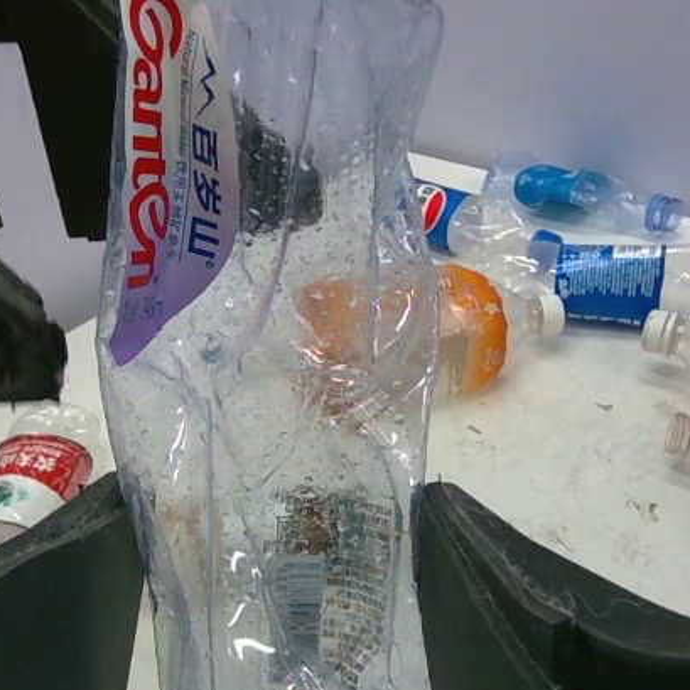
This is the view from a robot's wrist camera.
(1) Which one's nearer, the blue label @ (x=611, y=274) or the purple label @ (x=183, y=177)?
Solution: The purple label
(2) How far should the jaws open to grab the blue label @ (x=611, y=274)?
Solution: 73 millimeters
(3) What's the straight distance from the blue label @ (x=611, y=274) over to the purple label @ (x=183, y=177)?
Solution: 498 millimeters
